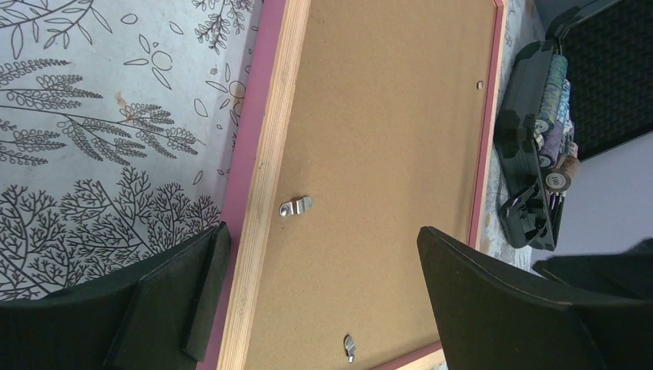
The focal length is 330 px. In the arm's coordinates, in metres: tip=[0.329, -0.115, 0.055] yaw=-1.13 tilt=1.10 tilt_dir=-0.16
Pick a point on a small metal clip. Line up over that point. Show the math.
Small metal clip: pixel (349, 346)
Where the gripper would land: (270, 221)
Offset right in the image: about 0.072 m
Offset up in the image: about -0.097 m
Image right, in the arm's axes = (cos(yaw), sin(yaw)) = (cos(-1.13), sin(-1.13)) = (0.427, -0.904)
Image up, in the arm's axes = (-sin(yaw), cos(yaw)) = (0.904, 0.427)
Move = offset right * image right + offset up * image up = 0.072 * (0.427, -0.904) + (-0.097) * (0.904, 0.427) = (-0.057, -0.107) m
Target = tip + move = (0.329, -0.115) + (-0.057, -0.107) = (0.272, -0.222) m
Distance to move = sqrt((-0.057)^2 + (-0.107)^2) = 0.121 m
Lined up to begin with (within 0.02 m)? 0.121 >= 0.02, so no
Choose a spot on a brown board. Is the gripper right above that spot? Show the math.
Brown board: pixel (384, 136)
Where the gripper would land: (270, 221)
Offset right in the image: about 0.106 m
Offset up in the image: about 0.053 m
Image right, in the arm's axes = (cos(yaw), sin(yaw)) = (cos(-1.13), sin(-1.13)) = (0.427, -0.904)
Image up, in the arm's axes = (-sin(yaw), cos(yaw)) = (0.904, 0.427)
Move = offset right * image right + offset up * image up = 0.106 * (0.427, -0.904) + 0.053 * (0.904, 0.427) = (0.093, -0.073) m
Target = tip + move = (0.329, -0.115) + (0.093, -0.073) = (0.422, -0.188) m
Distance to move = sqrt(0.093^2 + (-0.073)^2) = 0.118 m
Lined up (within 0.02 m)? 0.118 >= 0.02, so no
